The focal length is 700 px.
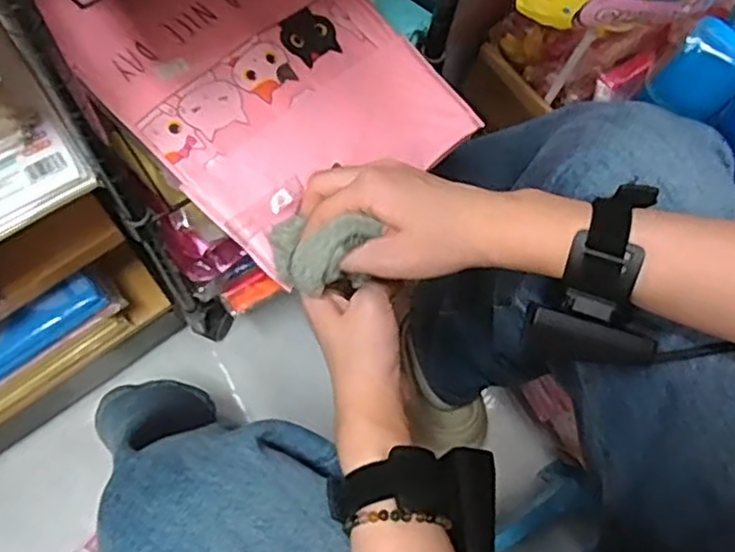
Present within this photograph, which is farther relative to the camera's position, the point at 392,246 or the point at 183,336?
the point at 183,336

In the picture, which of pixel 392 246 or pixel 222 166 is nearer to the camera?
pixel 392 246

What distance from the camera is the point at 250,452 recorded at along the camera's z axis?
1.201 ft

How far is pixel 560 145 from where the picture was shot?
437 mm

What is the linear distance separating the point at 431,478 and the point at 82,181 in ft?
0.893

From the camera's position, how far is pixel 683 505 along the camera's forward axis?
0.429 metres

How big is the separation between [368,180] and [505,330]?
187mm

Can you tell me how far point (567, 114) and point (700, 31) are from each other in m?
0.104

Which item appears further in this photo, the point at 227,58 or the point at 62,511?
the point at 62,511

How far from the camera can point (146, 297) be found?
763 millimetres

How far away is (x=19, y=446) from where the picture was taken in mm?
832

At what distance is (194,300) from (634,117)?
0.473 m

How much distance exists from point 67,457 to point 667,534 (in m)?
0.683

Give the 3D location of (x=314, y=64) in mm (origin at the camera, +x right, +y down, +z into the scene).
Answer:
(-38, -151, 495)

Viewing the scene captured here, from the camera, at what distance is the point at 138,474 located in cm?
35.8

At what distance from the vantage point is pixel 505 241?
0.374m

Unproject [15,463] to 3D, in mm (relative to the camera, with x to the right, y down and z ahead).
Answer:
(-408, 216, 824)

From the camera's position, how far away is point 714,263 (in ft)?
1.116

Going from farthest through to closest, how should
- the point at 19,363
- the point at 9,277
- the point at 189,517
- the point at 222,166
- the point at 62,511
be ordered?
the point at 62,511, the point at 19,363, the point at 9,277, the point at 222,166, the point at 189,517

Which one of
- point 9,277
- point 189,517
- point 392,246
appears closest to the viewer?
point 189,517

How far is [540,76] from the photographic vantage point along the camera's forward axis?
0.644 m

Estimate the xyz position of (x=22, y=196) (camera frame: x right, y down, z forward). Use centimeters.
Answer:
(-20.6, -4.7, 41.9)

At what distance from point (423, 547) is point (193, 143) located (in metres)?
0.278
